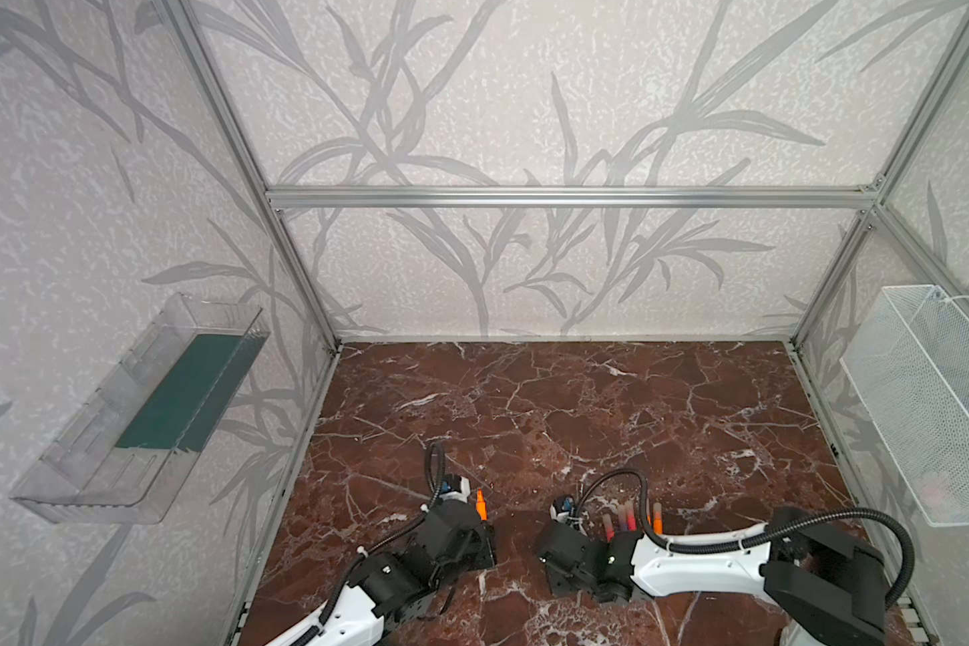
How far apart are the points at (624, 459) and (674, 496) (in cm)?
12.4
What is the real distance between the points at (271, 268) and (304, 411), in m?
0.334
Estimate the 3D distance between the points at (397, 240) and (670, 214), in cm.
58.4
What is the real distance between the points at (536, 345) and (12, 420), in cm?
91.5
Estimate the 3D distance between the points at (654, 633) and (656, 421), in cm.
43.3
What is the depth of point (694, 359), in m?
1.204
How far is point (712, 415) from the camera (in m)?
1.095
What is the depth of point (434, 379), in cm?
116.1
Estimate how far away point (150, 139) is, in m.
0.714
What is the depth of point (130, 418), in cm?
67.2
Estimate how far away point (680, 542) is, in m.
0.568
